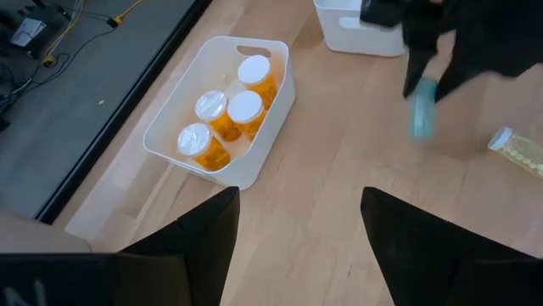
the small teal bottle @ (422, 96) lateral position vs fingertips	Right by 15.0 centimeters
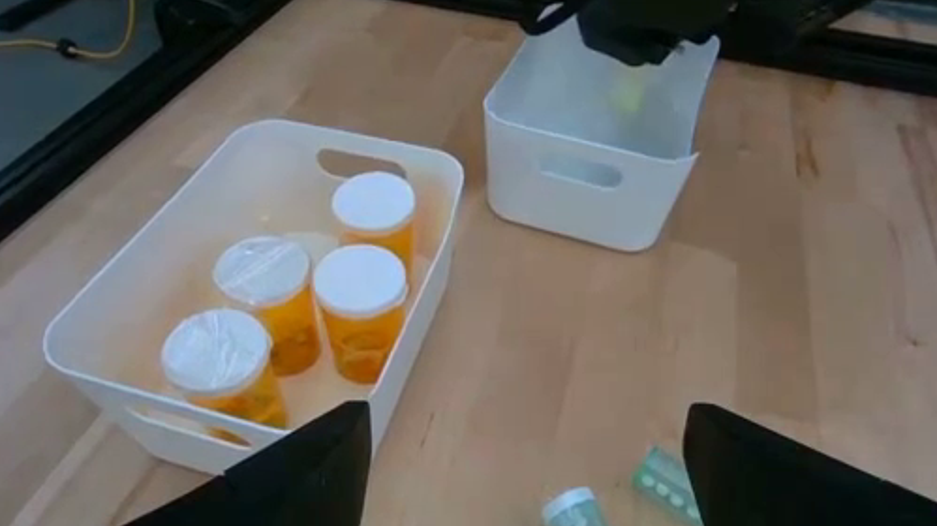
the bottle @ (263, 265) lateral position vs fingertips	Left by 11.2 centimeters
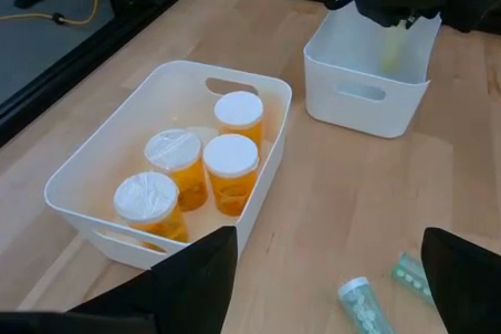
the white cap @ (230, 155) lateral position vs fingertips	Left by 6.5 centimeters
